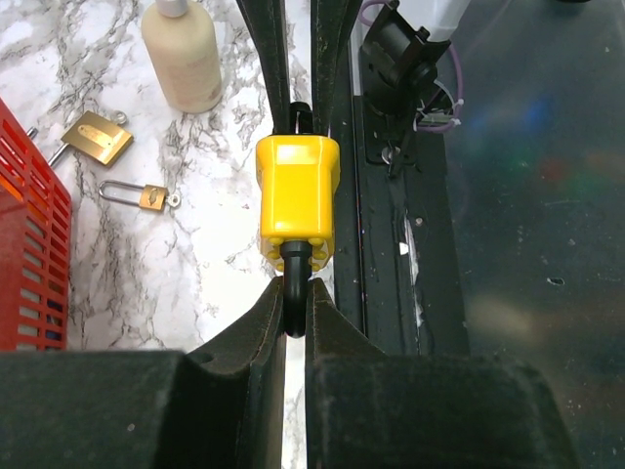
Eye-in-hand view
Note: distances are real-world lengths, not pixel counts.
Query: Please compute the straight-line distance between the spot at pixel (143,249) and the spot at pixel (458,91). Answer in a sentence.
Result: From the spot at pixel (143,249) to the spot at pixel (458,91) it is 49.7 centimeters.
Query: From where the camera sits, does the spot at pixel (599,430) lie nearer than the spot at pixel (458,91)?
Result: yes
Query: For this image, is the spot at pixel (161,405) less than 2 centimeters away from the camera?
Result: no
